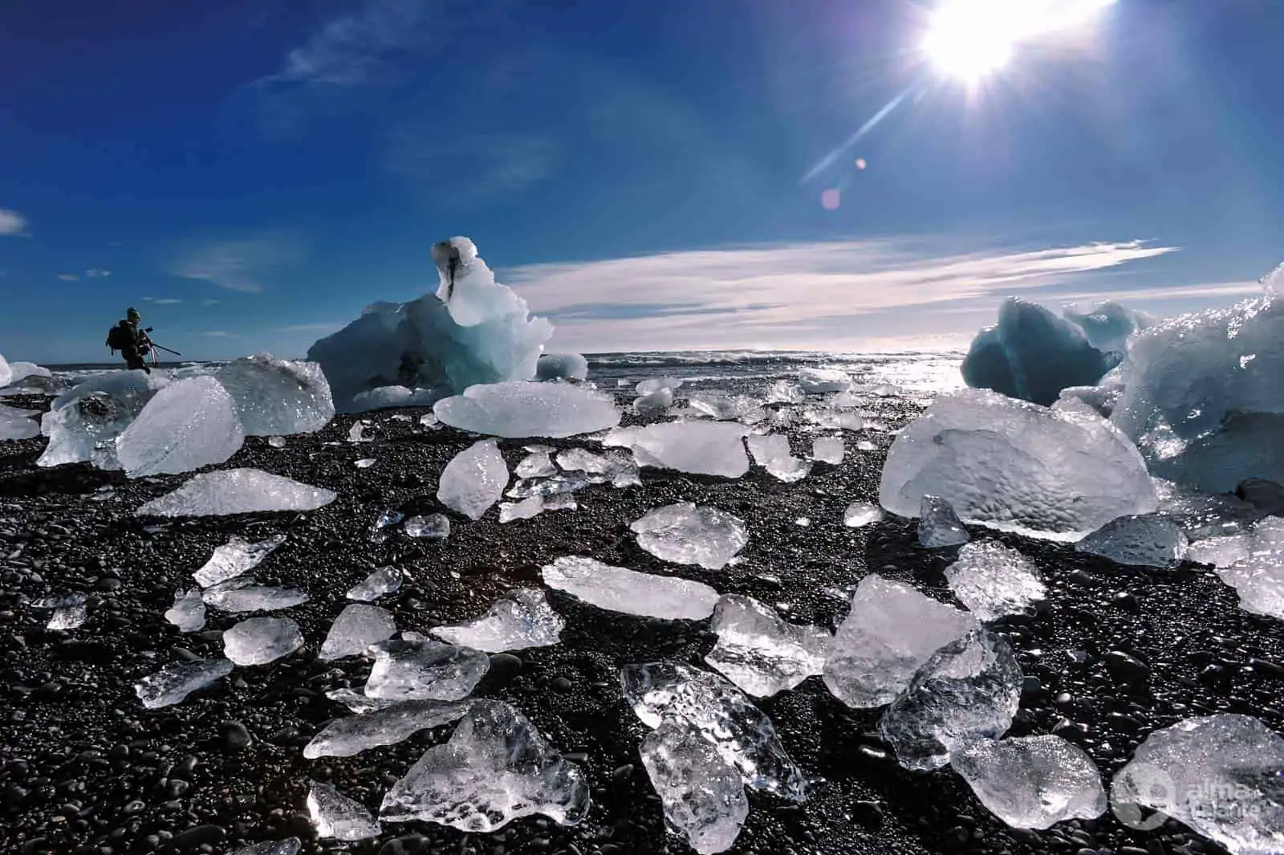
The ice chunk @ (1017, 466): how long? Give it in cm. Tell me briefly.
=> At its longest, the ice chunk @ (1017, 466) measures roughly 76.0cm.
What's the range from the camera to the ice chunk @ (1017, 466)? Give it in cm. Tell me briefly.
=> The ice chunk @ (1017, 466) lies at roughly 206.7cm from the camera.
